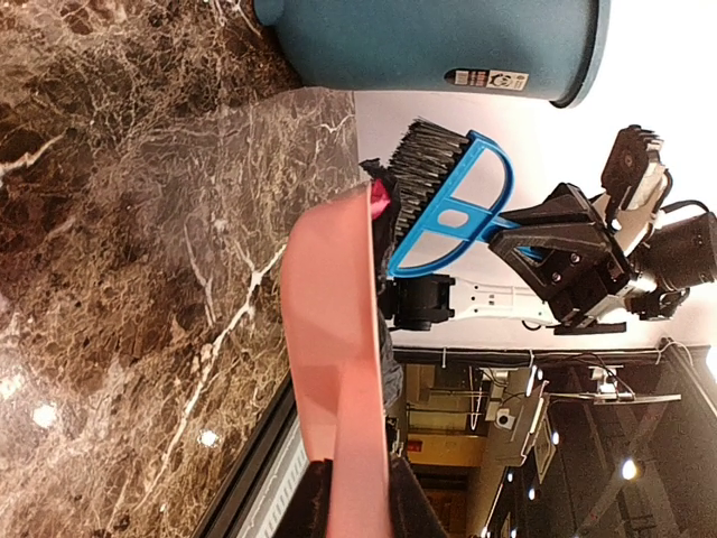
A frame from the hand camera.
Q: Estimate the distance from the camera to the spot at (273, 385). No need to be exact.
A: ~0.34 meters
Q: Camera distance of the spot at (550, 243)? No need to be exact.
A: ~0.23 meters
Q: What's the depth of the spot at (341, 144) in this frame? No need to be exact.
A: ~0.54 meters
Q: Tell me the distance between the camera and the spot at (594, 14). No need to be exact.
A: ~0.19 meters
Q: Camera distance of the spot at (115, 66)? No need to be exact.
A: ~0.14 meters
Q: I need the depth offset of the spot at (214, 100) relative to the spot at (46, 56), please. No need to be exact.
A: ~0.13 meters
